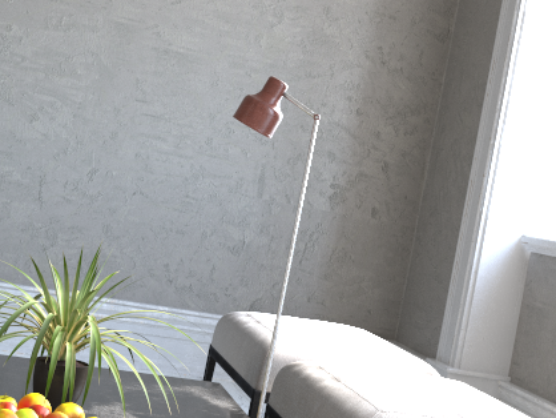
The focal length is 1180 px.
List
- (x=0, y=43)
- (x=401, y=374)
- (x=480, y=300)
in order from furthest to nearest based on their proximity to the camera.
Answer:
(x=0, y=43), (x=480, y=300), (x=401, y=374)

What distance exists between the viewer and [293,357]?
136 inches

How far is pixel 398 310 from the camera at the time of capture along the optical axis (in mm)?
5665

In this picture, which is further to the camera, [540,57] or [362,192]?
[362,192]

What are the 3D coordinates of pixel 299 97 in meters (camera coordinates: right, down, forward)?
(0.10, -0.52, 5.51)

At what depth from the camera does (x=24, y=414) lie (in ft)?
8.28

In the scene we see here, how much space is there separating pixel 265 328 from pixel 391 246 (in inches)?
78.1

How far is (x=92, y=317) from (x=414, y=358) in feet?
3.92

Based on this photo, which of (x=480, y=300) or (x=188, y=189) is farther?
(x=188, y=189)

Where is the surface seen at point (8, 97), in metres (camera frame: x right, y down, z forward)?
(-1.14, -0.48, 5.24)

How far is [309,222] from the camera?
18.2 ft

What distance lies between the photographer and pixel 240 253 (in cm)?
549

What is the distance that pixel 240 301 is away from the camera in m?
5.50

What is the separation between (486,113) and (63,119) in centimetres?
184

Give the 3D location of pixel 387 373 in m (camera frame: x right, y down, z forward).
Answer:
(0.28, 0.42, 3.06)

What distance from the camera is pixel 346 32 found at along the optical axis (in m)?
5.53

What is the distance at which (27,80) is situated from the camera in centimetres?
525

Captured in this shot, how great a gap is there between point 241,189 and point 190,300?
546mm

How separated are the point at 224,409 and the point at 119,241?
7.46ft

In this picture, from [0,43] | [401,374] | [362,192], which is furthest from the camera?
[362,192]

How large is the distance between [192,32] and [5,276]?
1330 mm

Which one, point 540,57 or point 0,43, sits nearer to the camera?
point 540,57

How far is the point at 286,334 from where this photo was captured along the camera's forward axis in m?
3.62
